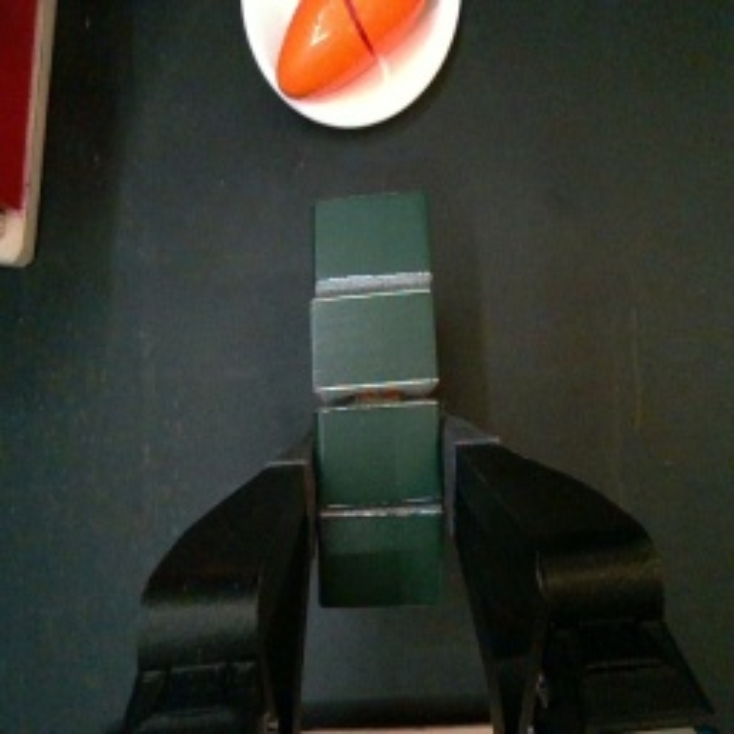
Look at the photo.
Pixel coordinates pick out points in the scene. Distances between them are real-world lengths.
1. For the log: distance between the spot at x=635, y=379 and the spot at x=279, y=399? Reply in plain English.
I'd say 165 mm.
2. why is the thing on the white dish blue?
it's not blue, it's orange
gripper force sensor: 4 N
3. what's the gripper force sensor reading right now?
4 N
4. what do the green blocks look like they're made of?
they look like painted wood.
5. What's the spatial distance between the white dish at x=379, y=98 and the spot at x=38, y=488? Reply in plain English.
About 214 mm, straight-line.
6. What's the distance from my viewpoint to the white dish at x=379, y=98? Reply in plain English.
Maybe 212 mm.
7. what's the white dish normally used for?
holding or serving food
